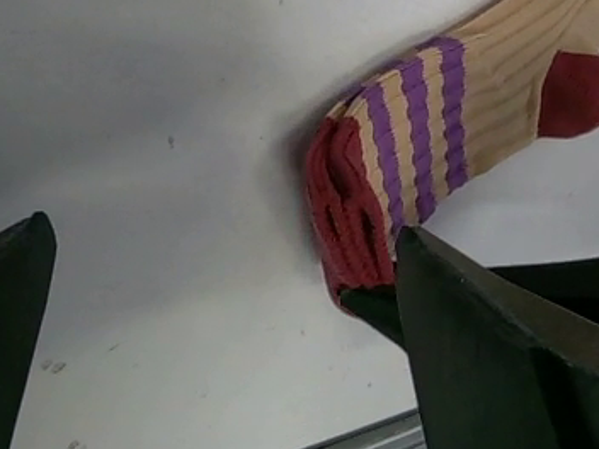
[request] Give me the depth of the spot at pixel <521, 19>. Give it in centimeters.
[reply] 27.7 cm
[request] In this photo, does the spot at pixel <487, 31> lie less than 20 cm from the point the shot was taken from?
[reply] Nope
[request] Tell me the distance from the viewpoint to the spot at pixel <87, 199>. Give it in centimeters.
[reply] 19.6 cm
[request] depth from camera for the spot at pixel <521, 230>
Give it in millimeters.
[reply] 392 mm
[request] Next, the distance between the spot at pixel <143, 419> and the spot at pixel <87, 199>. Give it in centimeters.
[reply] 10.5 cm
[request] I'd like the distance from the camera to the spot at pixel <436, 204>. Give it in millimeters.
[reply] 294 mm
